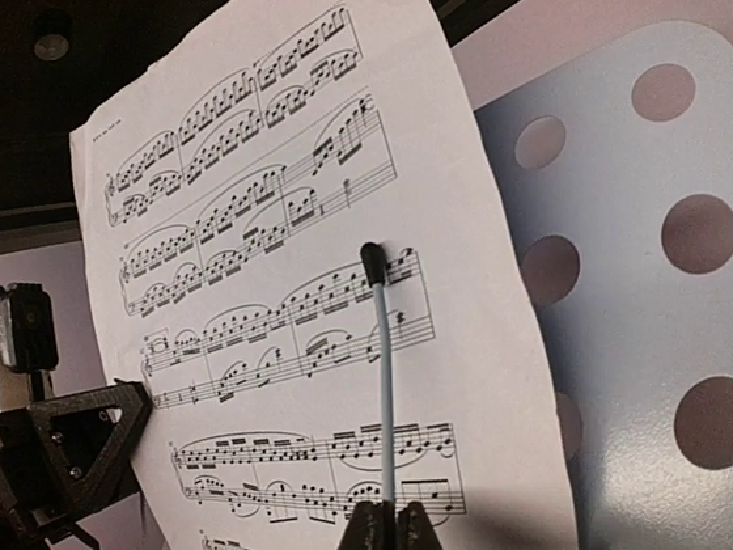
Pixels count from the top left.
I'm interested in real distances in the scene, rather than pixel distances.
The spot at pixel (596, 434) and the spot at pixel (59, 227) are 3250 mm apart.
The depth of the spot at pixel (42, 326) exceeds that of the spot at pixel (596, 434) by 128 mm.
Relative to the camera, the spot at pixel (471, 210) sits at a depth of 108 mm.
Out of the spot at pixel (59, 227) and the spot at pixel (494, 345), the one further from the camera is the spot at pixel (59, 227).
